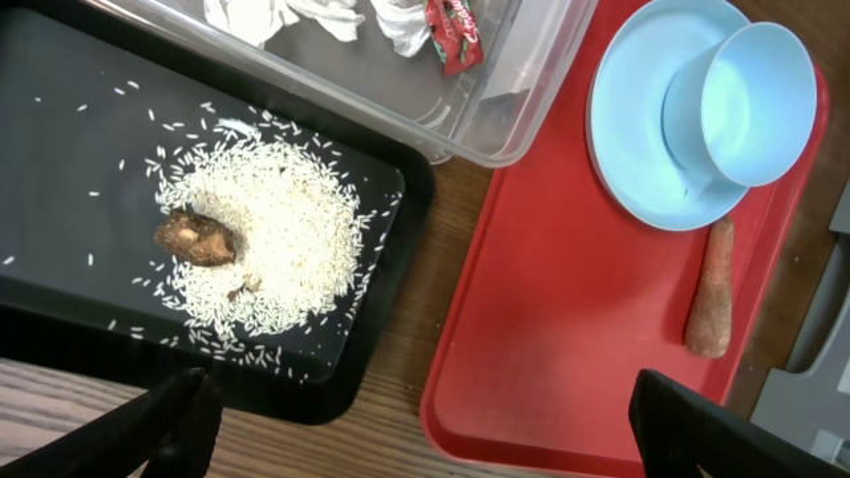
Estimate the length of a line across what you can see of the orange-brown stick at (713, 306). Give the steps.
Physical span ~ 12.3 cm
Edge pixels: (703, 356), (731, 219)
Span in the image = sqrt((731 - 703)**2 + (356 - 219)**2) = 140 px
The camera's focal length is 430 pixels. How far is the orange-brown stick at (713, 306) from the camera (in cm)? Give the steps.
Distance from the camera = focal length * physical span / span in the image = 430 * 12.3 / 140 = 37.8 cm
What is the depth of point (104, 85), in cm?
24.7
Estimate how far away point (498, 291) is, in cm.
33.8
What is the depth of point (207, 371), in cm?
27.9
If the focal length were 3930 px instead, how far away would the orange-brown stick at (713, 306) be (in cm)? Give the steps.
Distance from the camera = focal length * physical span / span in the image = 3930 * 12.3 / 140 = 345.3 cm
